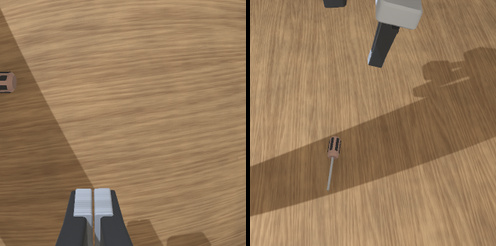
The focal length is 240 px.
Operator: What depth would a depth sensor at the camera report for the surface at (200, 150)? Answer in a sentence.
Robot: The distance between the lens and the surface at (200, 150) is 25.6 centimetres.
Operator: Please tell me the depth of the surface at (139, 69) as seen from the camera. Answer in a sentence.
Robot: The distance from the camera to the surface at (139, 69) is 24.0 centimetres.
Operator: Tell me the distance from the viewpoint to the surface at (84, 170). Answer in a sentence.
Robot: In camera coordinates, the surface at (84, 170) has a depth of 24.5 centimetres.
